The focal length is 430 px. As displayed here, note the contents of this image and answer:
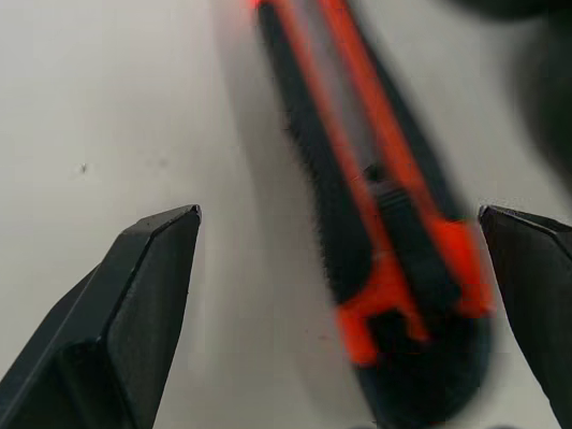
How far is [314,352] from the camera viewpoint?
0.105 meters

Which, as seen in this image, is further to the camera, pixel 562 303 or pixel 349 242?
pixel 349 242

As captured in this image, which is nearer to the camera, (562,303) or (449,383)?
(562,303)

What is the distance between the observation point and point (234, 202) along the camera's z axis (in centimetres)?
11.4

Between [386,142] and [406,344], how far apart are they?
0.050 m

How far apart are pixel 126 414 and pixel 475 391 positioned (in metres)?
0.072

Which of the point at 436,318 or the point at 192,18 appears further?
the point at 192,18

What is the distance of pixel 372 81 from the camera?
114mm

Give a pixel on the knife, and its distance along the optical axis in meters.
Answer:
[379, 208], 0.104 meters

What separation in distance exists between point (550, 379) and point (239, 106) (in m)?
0.098

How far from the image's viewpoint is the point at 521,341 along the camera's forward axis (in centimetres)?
8.3

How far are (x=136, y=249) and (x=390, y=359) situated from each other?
0.202ft

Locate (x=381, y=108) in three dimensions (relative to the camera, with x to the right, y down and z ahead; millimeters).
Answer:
(25, -29, 111)

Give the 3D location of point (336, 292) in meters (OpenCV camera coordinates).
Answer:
(0.012, 0.019, 0.105)

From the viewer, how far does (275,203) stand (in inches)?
4.49

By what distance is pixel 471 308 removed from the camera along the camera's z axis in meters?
0.095

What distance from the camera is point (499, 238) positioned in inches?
3.71

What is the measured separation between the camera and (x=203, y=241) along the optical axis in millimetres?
112
